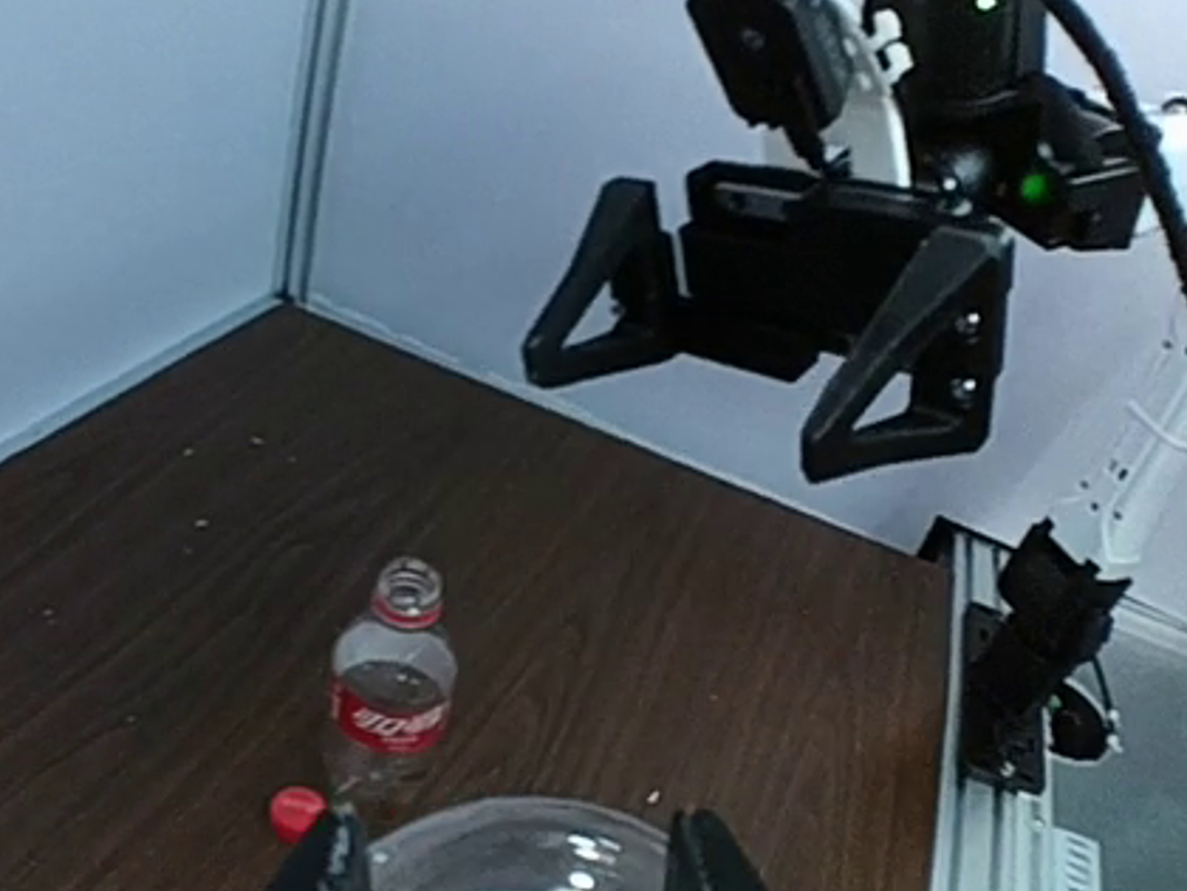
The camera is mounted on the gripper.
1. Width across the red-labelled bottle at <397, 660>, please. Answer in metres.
Just about 0.05 m.
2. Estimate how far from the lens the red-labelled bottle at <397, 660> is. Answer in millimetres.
Approximately 423 mm.
